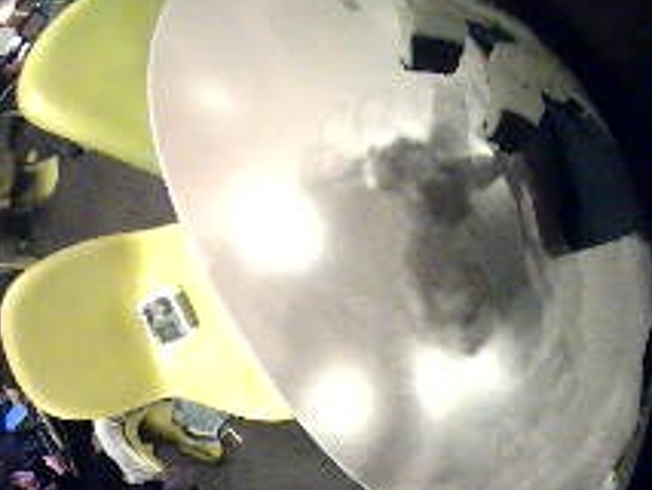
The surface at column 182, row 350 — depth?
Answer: About 47.3 centimetres from the camera.
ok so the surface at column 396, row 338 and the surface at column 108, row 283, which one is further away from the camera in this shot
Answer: The surface at column 108, row 283 lies farther out.
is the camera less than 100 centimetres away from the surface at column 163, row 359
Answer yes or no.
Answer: yes
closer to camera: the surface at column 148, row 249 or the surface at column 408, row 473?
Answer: The surface at column 408, row 473 is nearer the lens.
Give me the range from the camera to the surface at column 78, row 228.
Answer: Depth: 116.2 centimetres.
